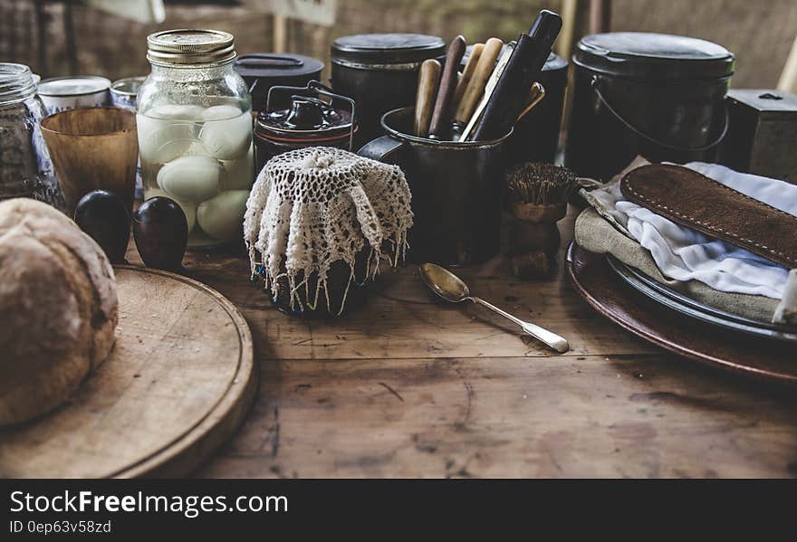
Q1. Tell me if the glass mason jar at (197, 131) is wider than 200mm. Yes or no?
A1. no

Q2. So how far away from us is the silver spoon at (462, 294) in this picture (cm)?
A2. It's 82.3cm away.

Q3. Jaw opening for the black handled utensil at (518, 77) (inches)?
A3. It's about 1.0in across.

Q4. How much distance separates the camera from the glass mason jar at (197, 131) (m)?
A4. Depth: 0.848m.

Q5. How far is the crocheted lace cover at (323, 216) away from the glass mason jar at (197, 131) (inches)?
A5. Around 6.4in, point to point.

